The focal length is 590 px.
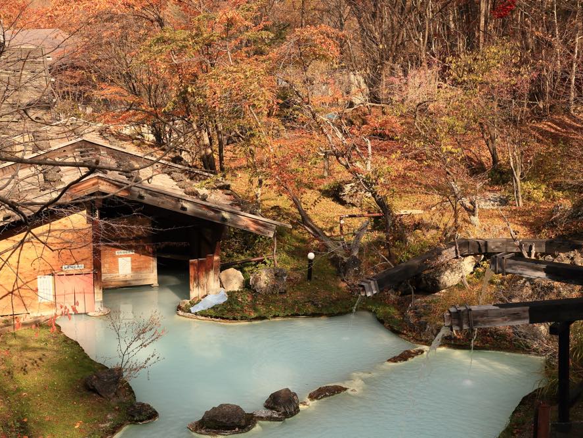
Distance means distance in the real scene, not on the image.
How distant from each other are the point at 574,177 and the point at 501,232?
3.52m

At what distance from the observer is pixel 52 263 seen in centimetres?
1610

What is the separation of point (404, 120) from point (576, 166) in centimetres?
644

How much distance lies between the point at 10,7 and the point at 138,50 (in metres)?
7.89

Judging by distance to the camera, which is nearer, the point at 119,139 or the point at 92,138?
the point at 92,138

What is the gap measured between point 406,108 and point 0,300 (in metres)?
13.3

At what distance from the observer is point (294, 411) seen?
37.9 ft

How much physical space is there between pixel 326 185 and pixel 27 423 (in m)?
17.1

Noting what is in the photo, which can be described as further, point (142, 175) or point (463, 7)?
point (463, 7)

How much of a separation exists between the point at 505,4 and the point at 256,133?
15.8 m

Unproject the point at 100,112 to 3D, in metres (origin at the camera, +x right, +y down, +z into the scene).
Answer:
(-8.20, -4.54, 25.27)

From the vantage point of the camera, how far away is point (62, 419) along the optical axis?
36.0 feet

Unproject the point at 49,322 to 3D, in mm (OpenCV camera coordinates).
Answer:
(-6258, 2675, 15257)

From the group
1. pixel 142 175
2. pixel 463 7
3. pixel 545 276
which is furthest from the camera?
pixel 463 7

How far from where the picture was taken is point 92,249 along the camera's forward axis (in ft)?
53.6

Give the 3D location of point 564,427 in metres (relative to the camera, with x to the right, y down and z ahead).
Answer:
(4.23, 3.22, 9.13)

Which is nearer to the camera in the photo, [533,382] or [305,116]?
[533,382]

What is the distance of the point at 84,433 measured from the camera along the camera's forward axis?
35.3 feet

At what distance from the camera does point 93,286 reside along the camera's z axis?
16.6m

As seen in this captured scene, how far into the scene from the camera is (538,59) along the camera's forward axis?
26456 millimetres

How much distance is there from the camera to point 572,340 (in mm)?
12072

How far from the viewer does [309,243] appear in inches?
834

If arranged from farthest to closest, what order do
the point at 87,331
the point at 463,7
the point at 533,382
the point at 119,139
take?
the point at 463,7 > the point at 119,139 > the point at 87,331 > the point at 533,382
